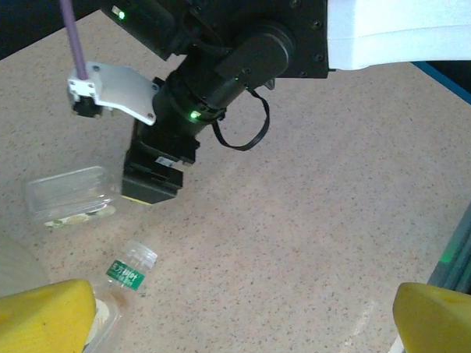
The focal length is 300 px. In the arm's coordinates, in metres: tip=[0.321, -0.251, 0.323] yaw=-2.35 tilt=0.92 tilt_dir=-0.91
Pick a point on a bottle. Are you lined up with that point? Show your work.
Bottle: pixel (115, 315)
Going straight down, the gripper lands at: (201, 319)
Error right in the picture ≈ -0.091 m
Error up in the picture ≈ 0.001 m
Picture right, in the arm's axes = (cos(yaw), sin(yaw)) = (cos(-2.35), sin(-2.35)) = (-0.703, -0.711)
Picture up, in the arm's axes = (-sin(yaw), cos(yaw)) = (0.711, -0.703)
Move = error right × picture right + error up × picture up = -0.091 × (-0.703, -0.711) + 0.001 × (0.711, -0.703) = (0.065, 0.064) m
New position = tip + move = (0.321, -0.251) + (0.065, 0.064) = (0.386, -0.187) m
Distance to move = √(0.065² + 0.064²) = 0.091 m
Lined up (within 0.02 m)? 0.091 ≥ 0.02, so no
